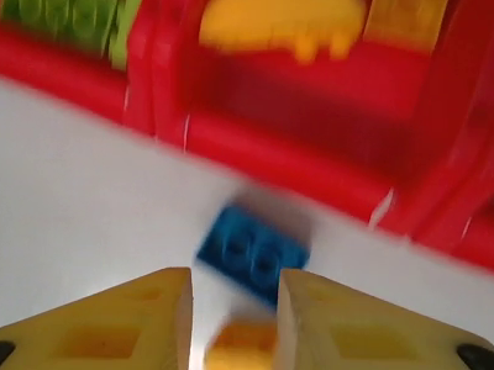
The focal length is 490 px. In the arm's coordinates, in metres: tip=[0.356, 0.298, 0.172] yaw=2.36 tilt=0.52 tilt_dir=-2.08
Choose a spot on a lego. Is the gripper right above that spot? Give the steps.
Lego: at (243, 248)
Where the gripper would land: (280, 193)
Offset right in the image ~ -0.017 m
Offset up in the image ~ -0.024 m
Image right, in the arm's axes = (cos(yaw), sin(yaw)) = (cos(2.36), sin(2.36)) = (-0.710, 0.704)
Image up, in the arm's axes = (-sin(yaw), cos(yaw)) = (-0.704, -0.710)
Move = offset right * image right + offset up * image up = -0.017 * (-0.710, 0.704) + (-0.024) * (-0.704, -0.710) = (0.029, 0.005) m
Target = tip + move = (0.356, 0.298) + (0.029, 0.005) = (0.385, 0.303) m
Length of the move = sqrt(0.029**2 + 0.005**2) = 0.029 m
Lined up (within 0.02 m)? 0.029 >= 0.02, so no
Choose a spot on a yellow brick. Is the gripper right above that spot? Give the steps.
Yellow brick: at (237, 361)
Where the gripper would land: (280, 193)
Offset right in the image ~ -0.017 m
Offset up in the image ~ -0.072 m
Image right, in the arm's axes = (cos(yaw), sin(yaw)) = (cos(2.36), sin(2.36)) = (-0.710, 0.704)
Image up, in the arm's axes = (-sin(yaw), cos(yaw)) = (-0.704, -0.710)
Move = offset right * image right + offset up * image up = -0.017 * (-0.710, 0.704) + (-0.072) * (-0.704, -0.710) = (0.063, 0.039) m
Target = tip + move = (0.356, 0.298) + (0.063, 0.039) = (0.419, 0.337) m
Length of the move = sqrt(0.063**2 + 0.039**2) = 0.074 m
Lined up (within 0.02 m)? 0.074 >= 0.02, so no
